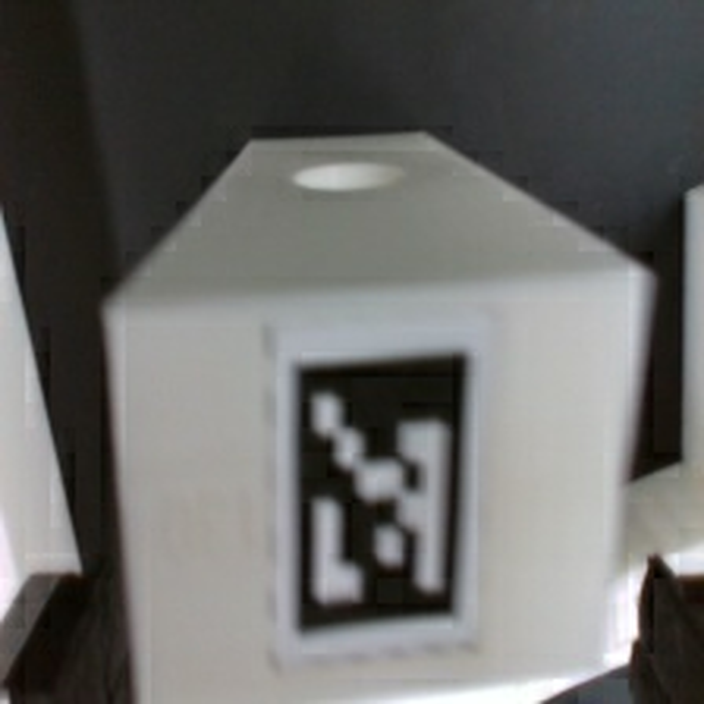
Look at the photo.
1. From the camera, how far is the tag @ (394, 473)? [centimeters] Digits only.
5.5
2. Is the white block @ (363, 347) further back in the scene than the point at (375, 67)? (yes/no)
no
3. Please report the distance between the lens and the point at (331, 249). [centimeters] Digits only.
6.4
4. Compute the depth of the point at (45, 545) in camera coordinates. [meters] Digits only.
0.166
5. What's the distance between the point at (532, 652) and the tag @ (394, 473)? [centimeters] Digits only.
2.2
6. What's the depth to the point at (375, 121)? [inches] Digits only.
6.5
